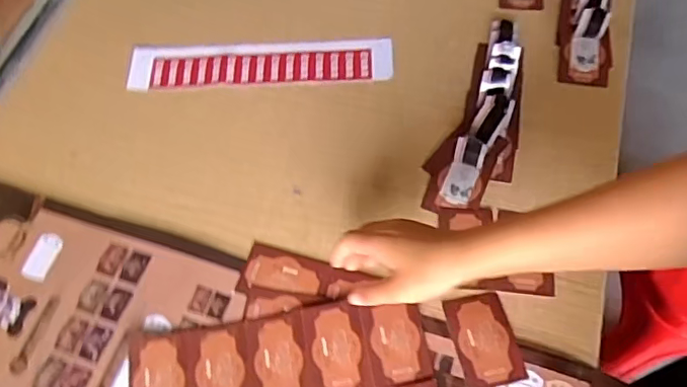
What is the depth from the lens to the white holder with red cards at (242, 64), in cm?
68.5
